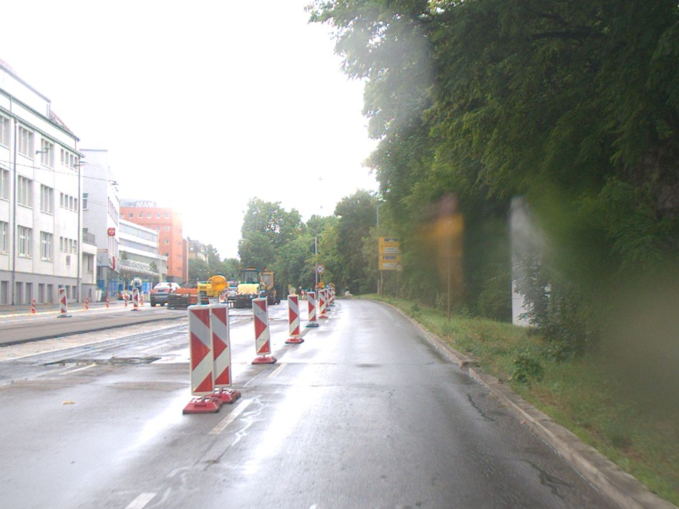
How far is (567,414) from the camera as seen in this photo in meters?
10.1

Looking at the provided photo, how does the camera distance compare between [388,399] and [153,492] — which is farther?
[388,399]

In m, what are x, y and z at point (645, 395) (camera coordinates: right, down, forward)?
(3.49, 1.54, 10.95)

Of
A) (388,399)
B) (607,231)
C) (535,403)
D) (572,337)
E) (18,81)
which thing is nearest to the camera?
(535,403)

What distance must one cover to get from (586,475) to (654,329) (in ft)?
28.0

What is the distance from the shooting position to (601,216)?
15.1m

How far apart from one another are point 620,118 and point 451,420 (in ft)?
26.1

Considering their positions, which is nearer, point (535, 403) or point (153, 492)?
point (153, 492)

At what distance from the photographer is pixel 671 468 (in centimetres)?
733

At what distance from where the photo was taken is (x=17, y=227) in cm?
7657

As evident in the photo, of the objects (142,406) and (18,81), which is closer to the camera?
(142,406)

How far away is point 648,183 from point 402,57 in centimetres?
490

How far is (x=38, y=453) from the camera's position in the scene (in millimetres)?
9243

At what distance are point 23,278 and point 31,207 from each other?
5840 millimetres

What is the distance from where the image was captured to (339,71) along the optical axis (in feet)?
59.6

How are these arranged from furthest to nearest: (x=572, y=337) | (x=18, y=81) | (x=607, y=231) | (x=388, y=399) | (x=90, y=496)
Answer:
(x=18, y=81)
(x=572, y=337)
(x=607, y=231)
(x=388, y=399)
(x=90, y=496)

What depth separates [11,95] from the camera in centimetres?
7636

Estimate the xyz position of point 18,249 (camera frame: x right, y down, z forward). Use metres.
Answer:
(-24.79, -0.30, 77.34)

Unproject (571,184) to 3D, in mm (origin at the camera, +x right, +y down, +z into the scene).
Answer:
(5028, -1441, 20959)

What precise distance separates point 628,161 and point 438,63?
13.0 ft

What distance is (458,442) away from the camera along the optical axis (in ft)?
32.5

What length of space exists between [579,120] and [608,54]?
7.77 ft

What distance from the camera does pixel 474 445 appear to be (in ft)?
31.6
